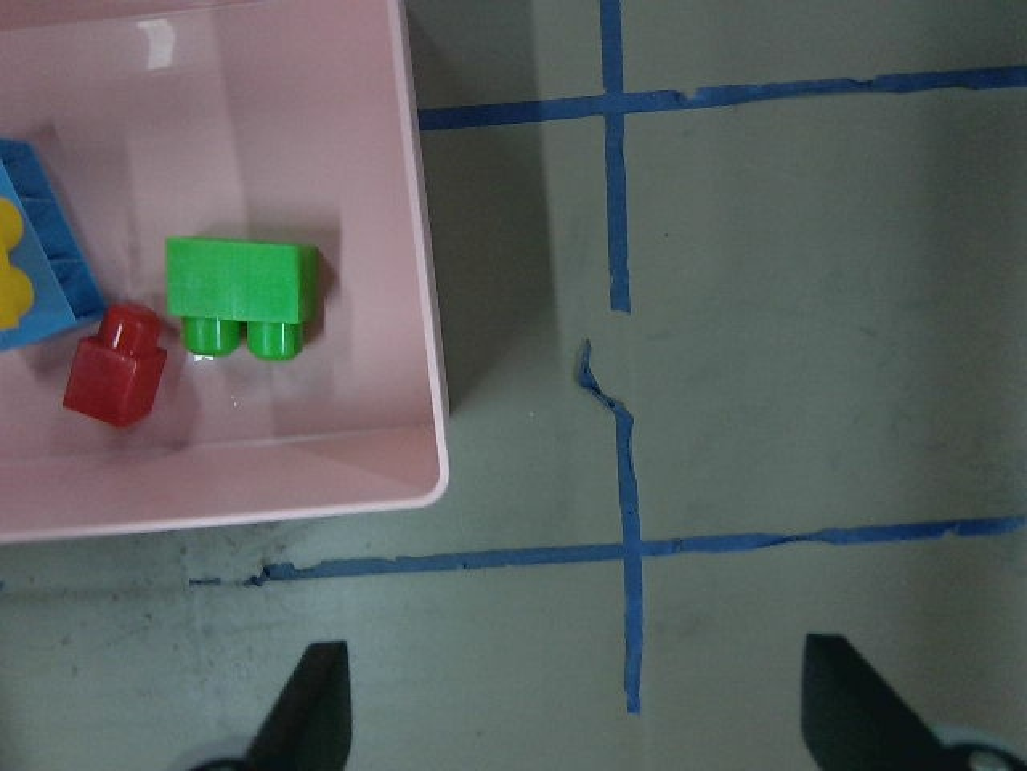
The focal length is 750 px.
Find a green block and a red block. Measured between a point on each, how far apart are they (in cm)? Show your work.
Green block: at (227, 285), depth ≈ 35.6 cm
Red block: at (119, 362), depth ≈ 36.9 cm
Difference across the image ≈ 6.9 cm
Depth difference = 36.9 - 35.6 = 1.3 cm
Straight-line distance = √(difference across the image² + depth difference²) = √(6.9² + 1.3²) = 7.0 cm
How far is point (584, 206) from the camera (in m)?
0.38
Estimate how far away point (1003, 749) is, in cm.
44.0
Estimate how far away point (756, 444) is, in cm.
40.6
